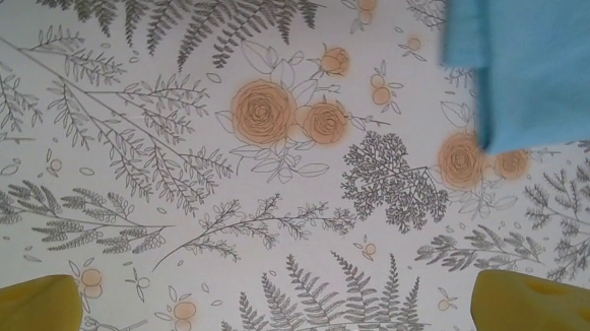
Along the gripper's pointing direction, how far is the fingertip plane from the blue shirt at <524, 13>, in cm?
Roughly 21.7cm.
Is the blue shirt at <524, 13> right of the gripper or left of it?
For the blue shirt at <524, 13>, it's right.
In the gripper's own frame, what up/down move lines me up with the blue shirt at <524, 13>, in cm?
You'd move 3.6cm up.
